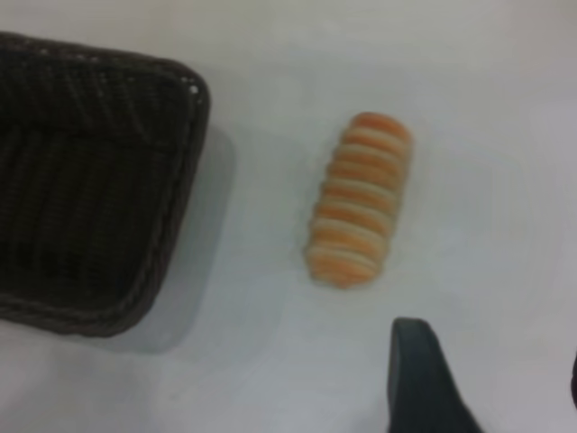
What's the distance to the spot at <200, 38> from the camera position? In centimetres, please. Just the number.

52.4

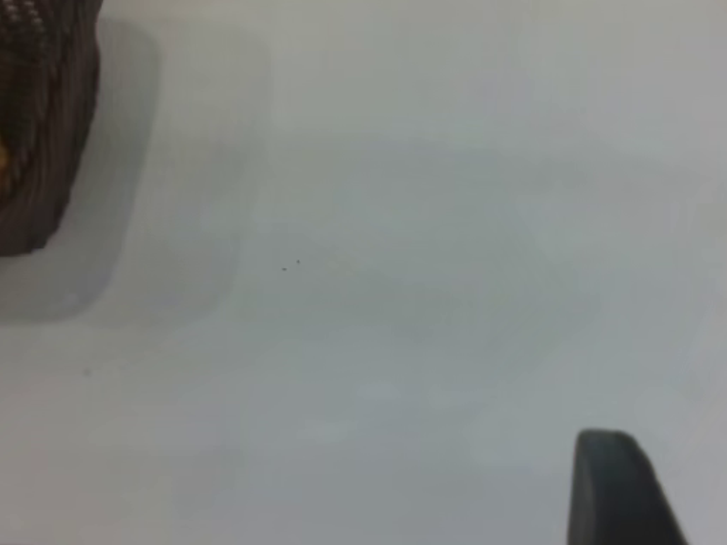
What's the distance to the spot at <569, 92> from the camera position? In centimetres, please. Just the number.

51.3

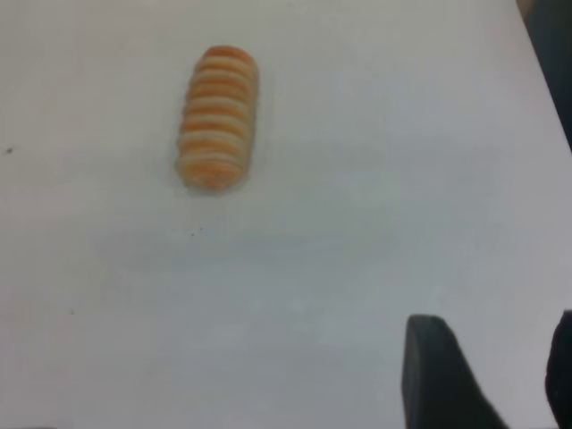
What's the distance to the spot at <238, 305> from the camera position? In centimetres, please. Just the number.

43.3

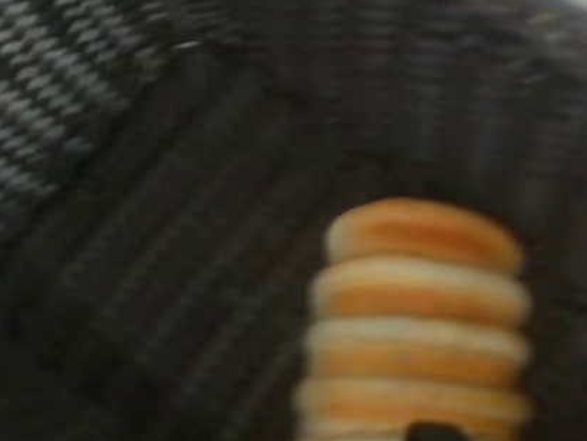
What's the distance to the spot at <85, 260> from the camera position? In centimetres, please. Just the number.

31.7

